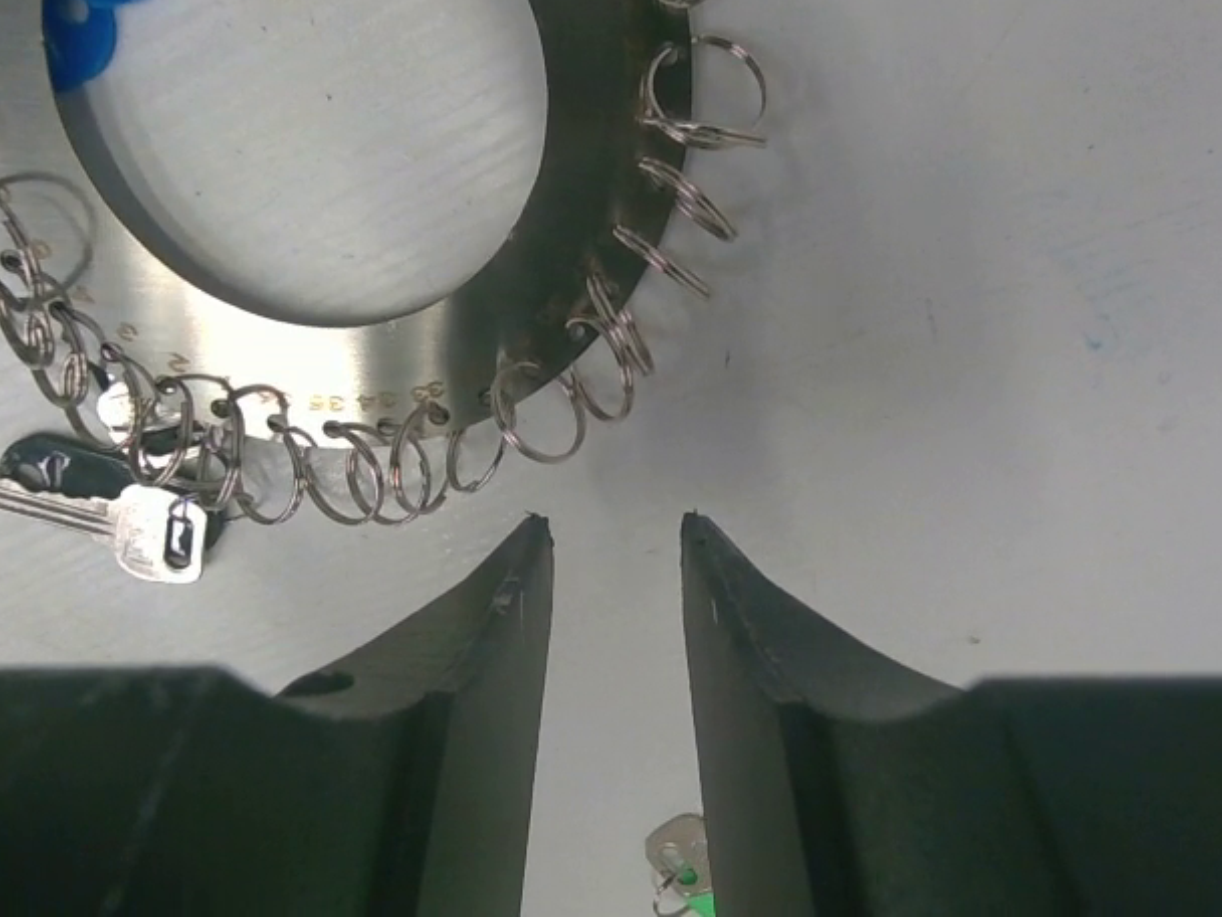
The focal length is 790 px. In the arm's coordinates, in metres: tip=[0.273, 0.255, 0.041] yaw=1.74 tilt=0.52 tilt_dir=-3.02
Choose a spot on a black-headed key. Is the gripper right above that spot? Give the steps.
Black-headed key: at (47, 465)
Spot straight below the gripper: (612, 473)
Gap right in the picture: about -0.125 m
Gap up in the picture: about 0.004 m
Picture right, in the arm's axes = (cos(yaw), sin(yaw)) = (cos(1.74), sin(1.74)) = (-0.168, 0.986)
Picture up, in the arm's axes = (-sin(yaw), cos(yaw)) = (-0.986, -0.168)
Move = gap right * picture right + gap up * picture up = -0.125 * (-0.168, 0.986) + 0.004 * (-0.986, -0.168) = (0.017, -0.124) m
Goal = tip + move = (0.273, 0.255) + (0.017, -0.124) = (0.290, 0.131) m
Length of the move = sqrt(0.017^2 + (-0.124)^2) = 0.125 m
Lined up (within 0.02 m)? 0.125 >= 0.02, so no
